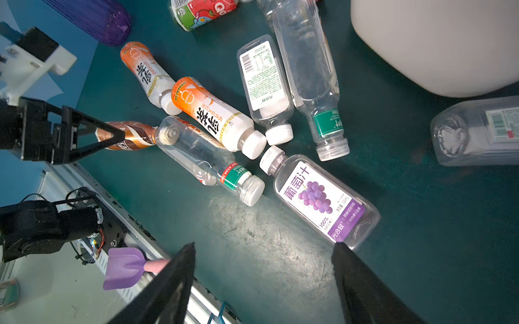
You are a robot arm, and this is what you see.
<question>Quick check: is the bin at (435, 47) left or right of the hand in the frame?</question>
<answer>Right</answer>
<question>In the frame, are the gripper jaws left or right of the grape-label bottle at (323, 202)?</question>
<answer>Left</answer>
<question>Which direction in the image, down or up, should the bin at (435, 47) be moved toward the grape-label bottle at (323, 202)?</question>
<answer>Down</answer>
